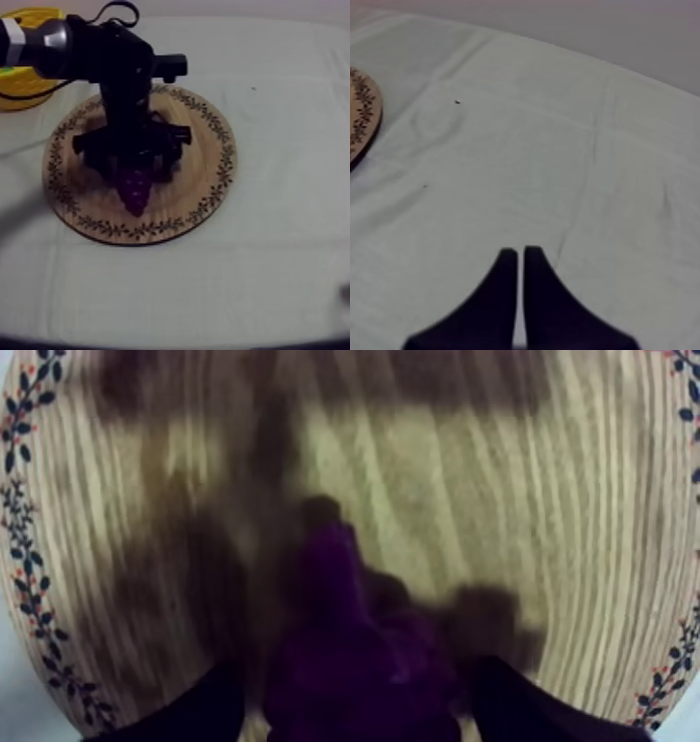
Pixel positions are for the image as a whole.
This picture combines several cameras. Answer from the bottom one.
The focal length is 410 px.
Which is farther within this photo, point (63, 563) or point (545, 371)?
point (63, 563)

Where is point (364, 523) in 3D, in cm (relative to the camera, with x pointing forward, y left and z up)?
(13.3, -0.5, 0.9)

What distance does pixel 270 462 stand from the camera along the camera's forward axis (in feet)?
0.420

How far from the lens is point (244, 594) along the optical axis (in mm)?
142

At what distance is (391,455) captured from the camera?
0.417ft

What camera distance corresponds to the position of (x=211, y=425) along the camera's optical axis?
0.125m

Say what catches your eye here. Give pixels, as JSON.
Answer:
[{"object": "grapes", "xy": [350, 643]}]

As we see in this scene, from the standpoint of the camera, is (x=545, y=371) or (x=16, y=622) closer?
(x=545, y=371)

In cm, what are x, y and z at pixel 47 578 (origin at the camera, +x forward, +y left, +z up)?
(13.9, 13.2, -1.3)

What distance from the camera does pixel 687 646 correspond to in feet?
0.450

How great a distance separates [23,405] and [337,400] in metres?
0.130

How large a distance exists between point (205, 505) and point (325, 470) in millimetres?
43

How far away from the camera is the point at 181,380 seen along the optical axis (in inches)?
4.73

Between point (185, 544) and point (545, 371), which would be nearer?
point (545, 371)

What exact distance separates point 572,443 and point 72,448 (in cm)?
18.5

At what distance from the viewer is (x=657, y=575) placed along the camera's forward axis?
0.429 feet

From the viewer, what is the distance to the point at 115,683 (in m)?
0.155
